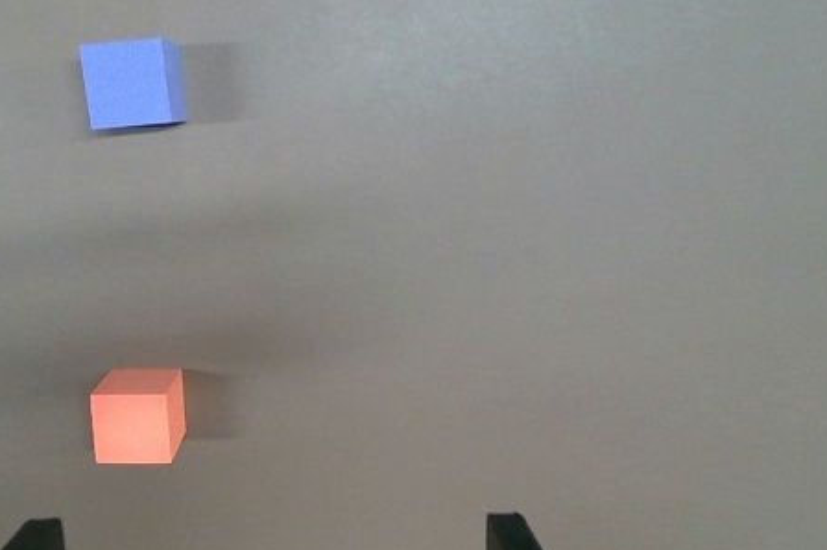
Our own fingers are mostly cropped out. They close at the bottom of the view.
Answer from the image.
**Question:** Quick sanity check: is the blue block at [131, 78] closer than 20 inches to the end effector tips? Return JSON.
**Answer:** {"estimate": true}

